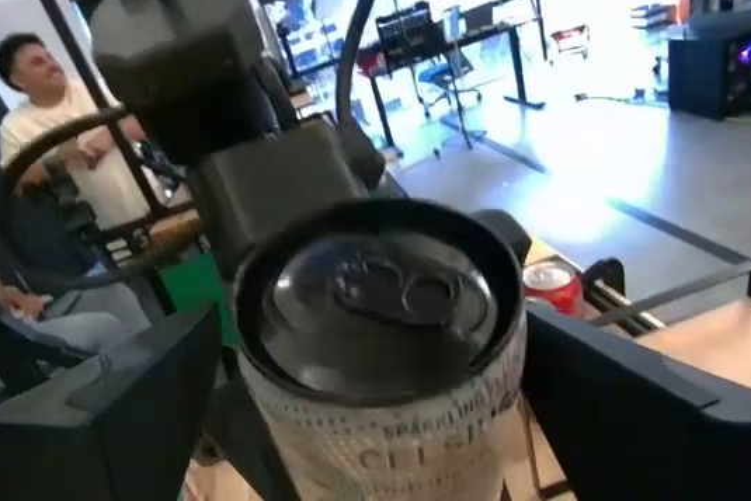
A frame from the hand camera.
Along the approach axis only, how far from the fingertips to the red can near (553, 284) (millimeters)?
349 mm
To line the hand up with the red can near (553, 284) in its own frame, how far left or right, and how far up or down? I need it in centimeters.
right 22.7 cm, down 15.5 cm
